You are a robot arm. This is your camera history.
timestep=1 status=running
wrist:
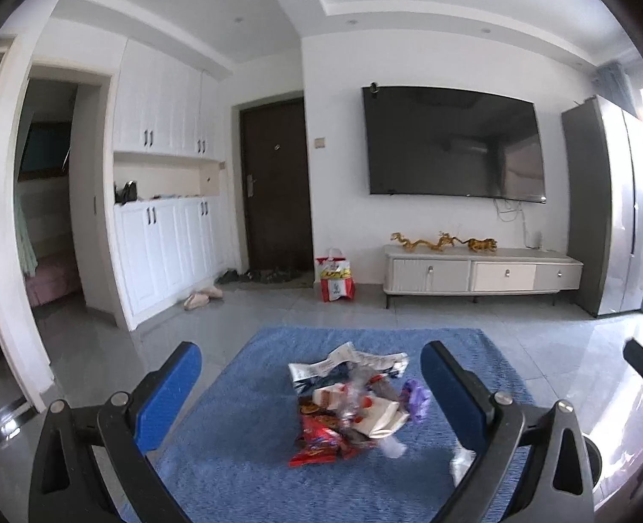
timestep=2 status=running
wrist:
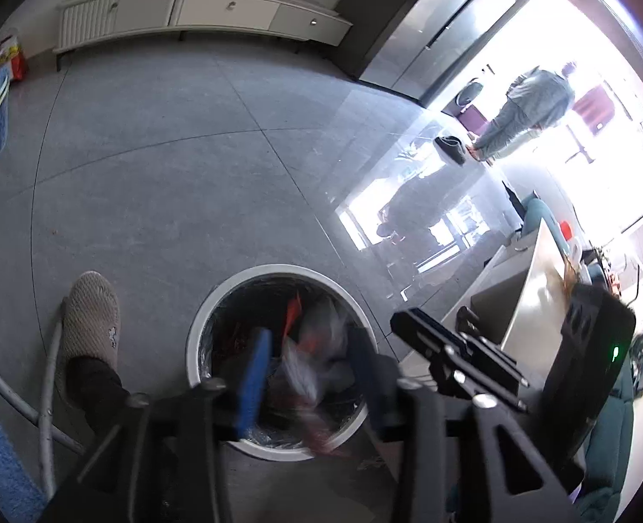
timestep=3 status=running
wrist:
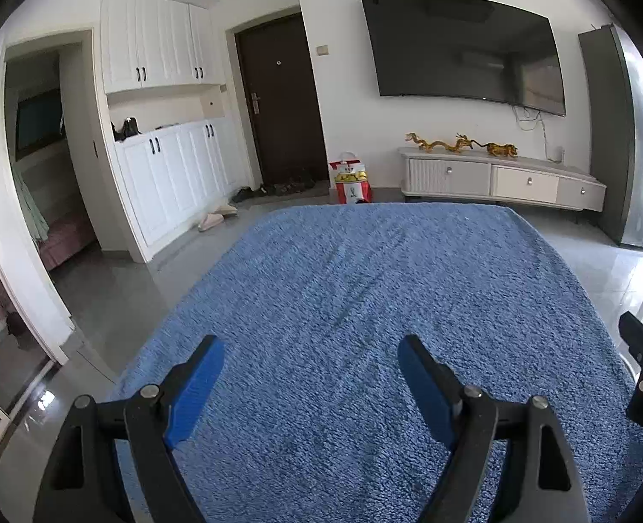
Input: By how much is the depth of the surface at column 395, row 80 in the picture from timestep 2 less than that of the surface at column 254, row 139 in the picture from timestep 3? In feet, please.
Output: 3.6 ft
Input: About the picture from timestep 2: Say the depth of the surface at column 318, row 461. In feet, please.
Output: 1.5 ft
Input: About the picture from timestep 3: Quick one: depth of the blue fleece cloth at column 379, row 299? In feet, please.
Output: 1.0 ft
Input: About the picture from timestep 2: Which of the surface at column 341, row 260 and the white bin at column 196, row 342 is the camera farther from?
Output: the surface at column 341, row 260
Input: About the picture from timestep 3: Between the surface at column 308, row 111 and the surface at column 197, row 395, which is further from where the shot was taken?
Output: the surface at column 308, row 111
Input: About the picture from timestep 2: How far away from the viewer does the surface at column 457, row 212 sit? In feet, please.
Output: 4.2 ft
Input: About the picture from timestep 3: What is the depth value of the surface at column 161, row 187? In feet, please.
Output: 5.9 ft
